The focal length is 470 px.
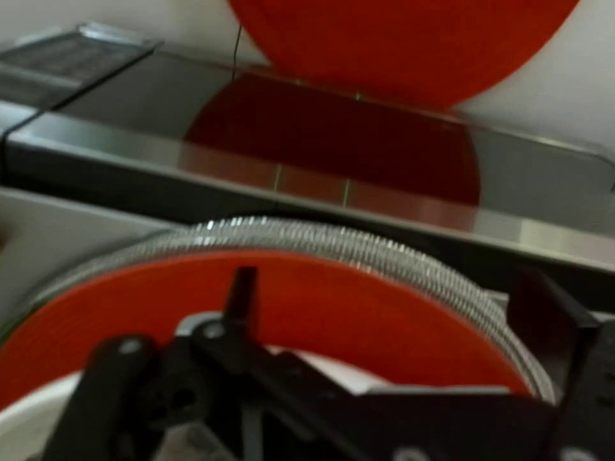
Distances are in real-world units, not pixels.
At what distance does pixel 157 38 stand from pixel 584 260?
0.44m

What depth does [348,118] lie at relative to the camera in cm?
38.7

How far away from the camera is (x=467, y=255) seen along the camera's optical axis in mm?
250

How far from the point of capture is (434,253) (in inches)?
9.82

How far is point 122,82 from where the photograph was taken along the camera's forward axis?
0.34 m

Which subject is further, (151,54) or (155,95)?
(151,54)

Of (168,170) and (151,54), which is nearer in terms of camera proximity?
(168,170)

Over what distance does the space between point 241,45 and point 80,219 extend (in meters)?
0.31

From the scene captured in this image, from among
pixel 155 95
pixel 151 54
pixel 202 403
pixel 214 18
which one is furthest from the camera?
pixel 214 18

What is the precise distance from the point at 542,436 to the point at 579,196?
1.048ft

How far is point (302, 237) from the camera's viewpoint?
234mm

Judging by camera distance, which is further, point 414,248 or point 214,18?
point 214,18

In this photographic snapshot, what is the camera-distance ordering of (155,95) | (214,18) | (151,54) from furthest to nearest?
(214,18) > (151,54) > (155,95)

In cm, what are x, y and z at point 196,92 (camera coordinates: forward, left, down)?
(35.6, 8.5, -10.5)

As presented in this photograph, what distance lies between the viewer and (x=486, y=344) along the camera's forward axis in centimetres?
25.2

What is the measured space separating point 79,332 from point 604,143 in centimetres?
54.5

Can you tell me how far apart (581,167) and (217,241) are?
0.35 m

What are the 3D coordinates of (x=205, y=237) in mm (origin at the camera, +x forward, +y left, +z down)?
(237, 52, 3)

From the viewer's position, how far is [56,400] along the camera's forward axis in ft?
0.64

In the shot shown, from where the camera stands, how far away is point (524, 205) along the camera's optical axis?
12.04 inches

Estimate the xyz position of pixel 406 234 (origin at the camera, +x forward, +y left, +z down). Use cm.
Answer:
(24.5, -5.1, 0.2)

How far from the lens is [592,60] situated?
1.576 ft

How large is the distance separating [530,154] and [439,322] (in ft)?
0.80
